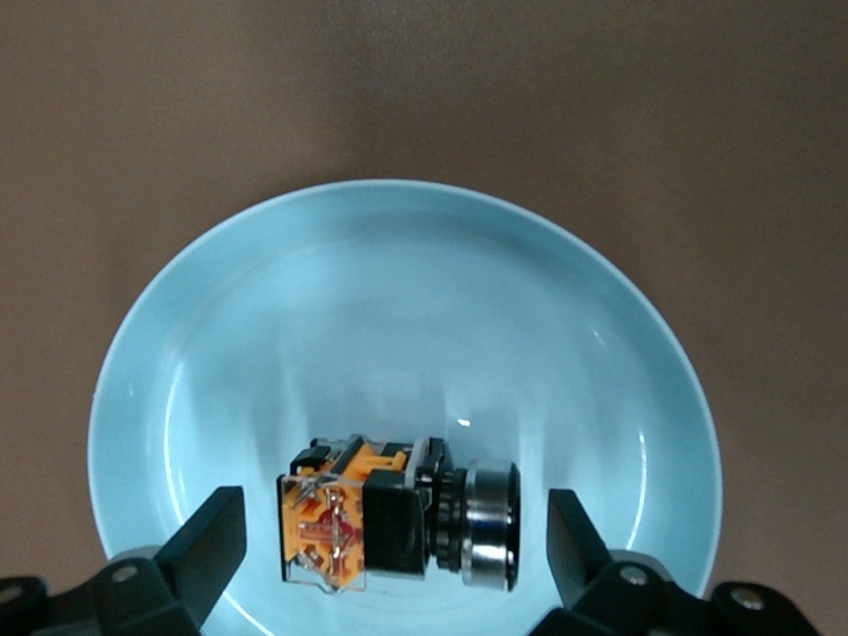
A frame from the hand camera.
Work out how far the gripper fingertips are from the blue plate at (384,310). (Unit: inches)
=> ~2.6 inches
